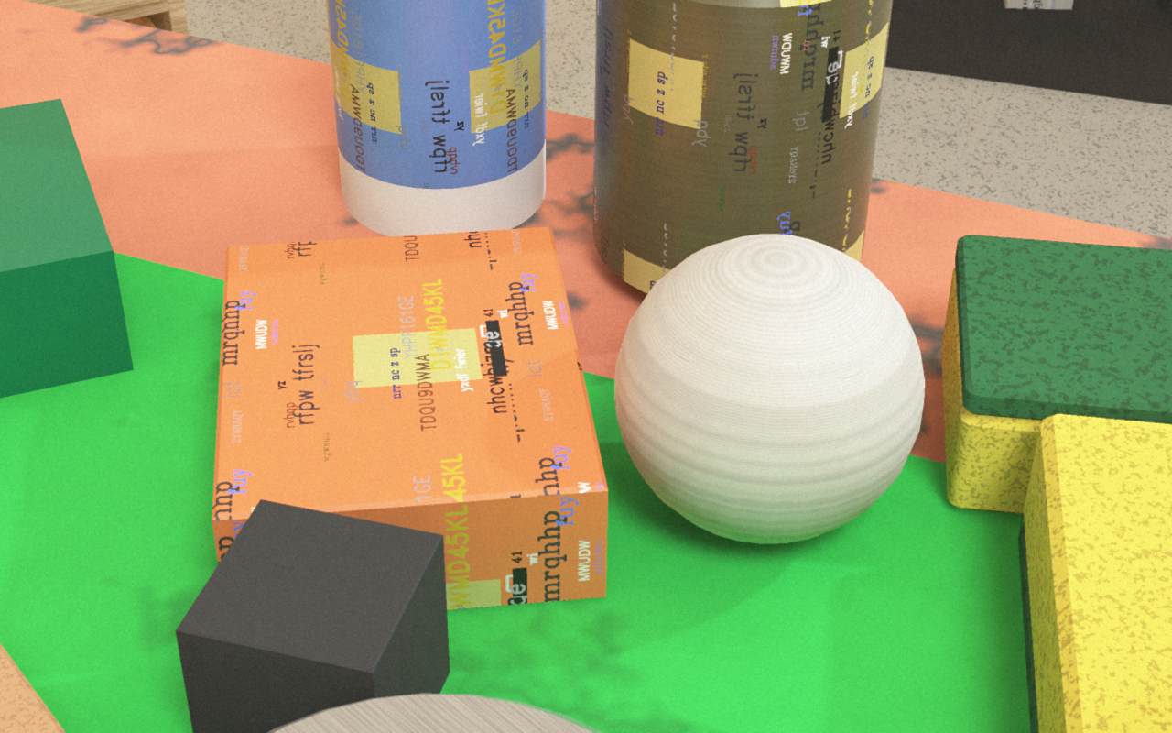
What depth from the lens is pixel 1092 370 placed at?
0.343 m

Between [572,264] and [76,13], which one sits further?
[76,13]

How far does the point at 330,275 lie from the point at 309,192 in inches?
3.39

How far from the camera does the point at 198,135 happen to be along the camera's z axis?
0.475 meters

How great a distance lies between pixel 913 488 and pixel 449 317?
9.7 centimetres

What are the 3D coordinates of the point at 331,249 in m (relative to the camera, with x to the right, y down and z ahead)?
(-0.052, -0.024, 0.380)

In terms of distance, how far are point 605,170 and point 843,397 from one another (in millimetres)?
110

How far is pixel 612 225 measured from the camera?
1.339 ft

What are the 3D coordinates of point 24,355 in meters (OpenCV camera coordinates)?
(-0.115, -0.002, 0.378)

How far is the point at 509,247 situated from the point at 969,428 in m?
0.102

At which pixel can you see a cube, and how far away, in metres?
(313, 619), 0.285 metres

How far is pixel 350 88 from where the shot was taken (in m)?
0.420

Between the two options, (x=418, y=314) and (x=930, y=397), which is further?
(x=930, y=397)

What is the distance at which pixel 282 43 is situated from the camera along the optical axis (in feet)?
6.948

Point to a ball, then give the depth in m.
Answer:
(769, 388), 0.312 m

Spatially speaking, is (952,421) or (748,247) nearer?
(748,247)

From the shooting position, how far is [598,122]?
403 mm

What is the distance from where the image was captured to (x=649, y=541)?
1.143 ft

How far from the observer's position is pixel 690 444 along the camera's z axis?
1.044 ft
